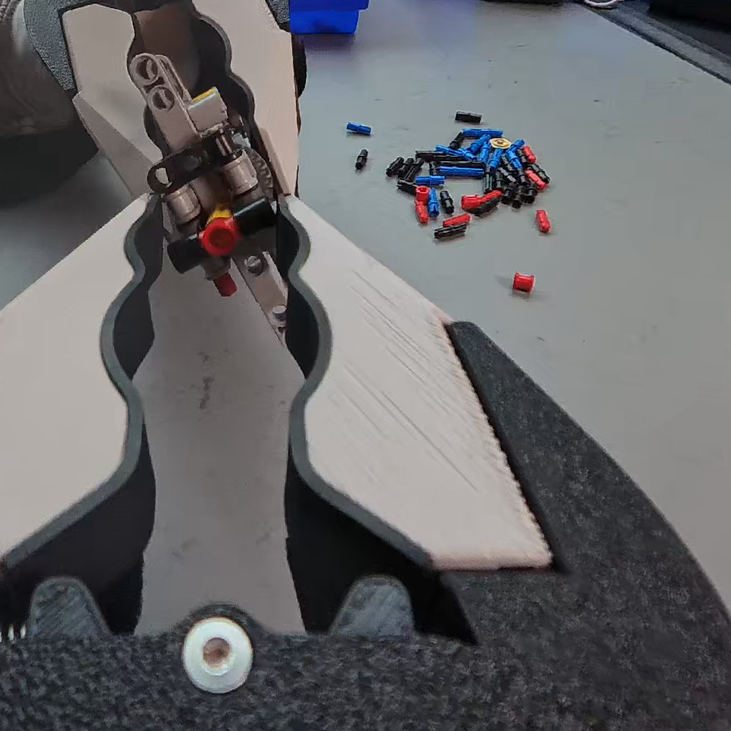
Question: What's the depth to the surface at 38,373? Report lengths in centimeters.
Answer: The depth is 8 centimeters.

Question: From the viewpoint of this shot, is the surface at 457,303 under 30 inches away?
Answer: yes

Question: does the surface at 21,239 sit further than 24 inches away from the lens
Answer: no

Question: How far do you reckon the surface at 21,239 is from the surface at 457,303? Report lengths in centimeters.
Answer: roughly 23 centimeters

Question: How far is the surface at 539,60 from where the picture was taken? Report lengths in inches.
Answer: I'd estimate 19 inches.

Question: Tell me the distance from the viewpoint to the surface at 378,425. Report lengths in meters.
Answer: About 0.08 meters.

